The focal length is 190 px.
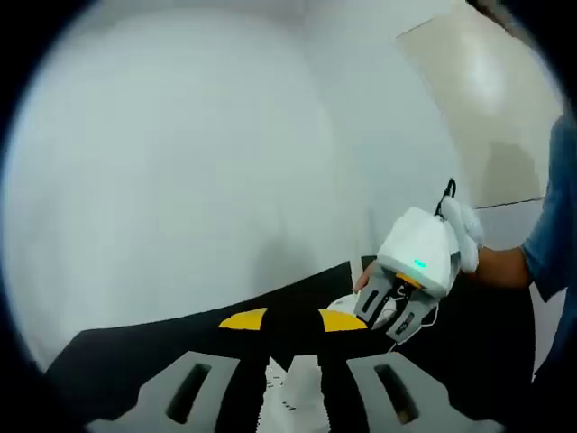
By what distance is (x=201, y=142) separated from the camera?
1.726 ft

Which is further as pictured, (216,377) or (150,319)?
(150,319)

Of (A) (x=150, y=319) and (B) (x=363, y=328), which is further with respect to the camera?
(A) (x=150, y=319)

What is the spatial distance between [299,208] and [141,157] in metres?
0.58

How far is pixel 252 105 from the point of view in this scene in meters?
0.63

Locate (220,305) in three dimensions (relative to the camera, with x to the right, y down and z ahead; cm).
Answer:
(-22.7, 25.6, 51.8)

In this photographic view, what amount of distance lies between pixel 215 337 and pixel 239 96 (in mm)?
777

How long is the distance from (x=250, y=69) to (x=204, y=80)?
8.88 inches

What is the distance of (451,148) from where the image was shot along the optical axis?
446 mm

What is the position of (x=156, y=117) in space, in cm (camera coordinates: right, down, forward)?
(-46.1, -34.9, 44.2)

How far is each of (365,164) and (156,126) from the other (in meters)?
0.82

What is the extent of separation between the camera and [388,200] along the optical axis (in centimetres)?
70.6

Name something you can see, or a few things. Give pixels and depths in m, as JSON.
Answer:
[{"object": "strip", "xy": [344, 303], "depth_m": 0.387}, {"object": "white wall", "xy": [198, 163], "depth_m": 0.520}]

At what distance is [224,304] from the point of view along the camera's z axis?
0.53 meters

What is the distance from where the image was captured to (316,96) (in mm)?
809

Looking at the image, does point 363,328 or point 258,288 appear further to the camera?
point 258,288

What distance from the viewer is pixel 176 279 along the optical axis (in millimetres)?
459

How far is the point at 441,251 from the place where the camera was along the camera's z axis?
0.346 feet
